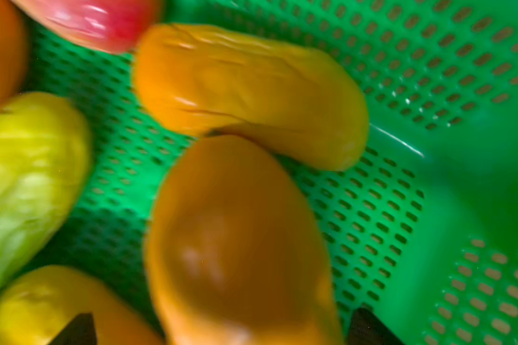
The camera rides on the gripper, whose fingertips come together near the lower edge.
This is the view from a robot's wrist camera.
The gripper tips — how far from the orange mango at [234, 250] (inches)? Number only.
1
